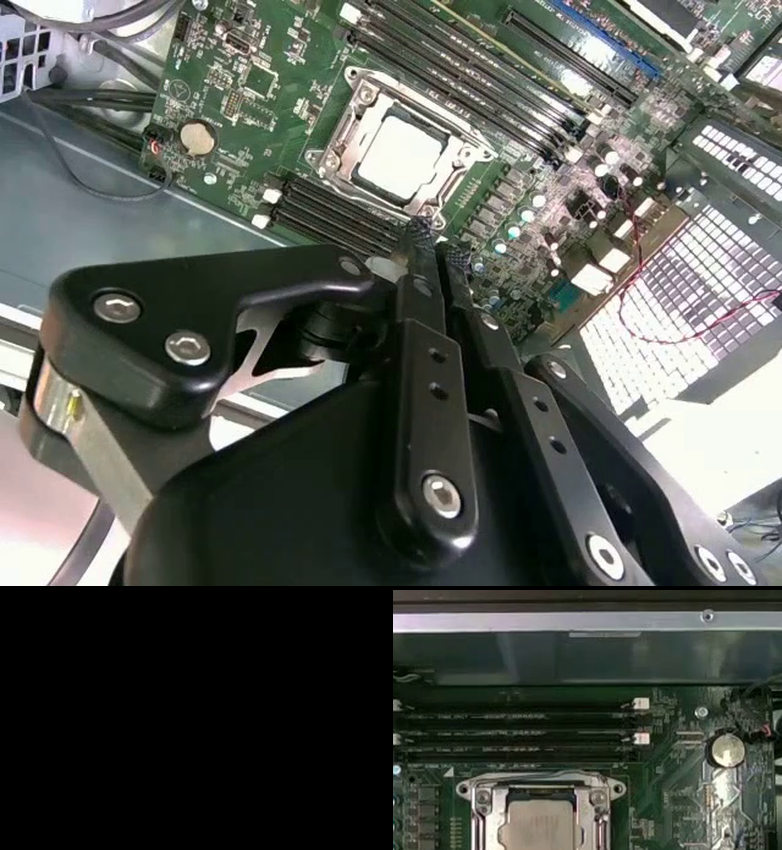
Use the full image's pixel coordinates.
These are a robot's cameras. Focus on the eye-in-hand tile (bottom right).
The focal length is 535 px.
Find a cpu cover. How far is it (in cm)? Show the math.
Position in the image: (480, 838)
Edge pixels: (471, 835), (609, 835)
Apparent size = 609 - 471 = 138 px
Actual size ≈ 8.2 cm
Distance = focal length × actual size / apparent size = 535 × 8.2 / 138 = 31.8 cm
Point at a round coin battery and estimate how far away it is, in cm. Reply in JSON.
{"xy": [722, 749], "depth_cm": 32.0}
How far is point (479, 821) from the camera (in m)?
0.320
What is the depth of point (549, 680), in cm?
32.2
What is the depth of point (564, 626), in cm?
18.1
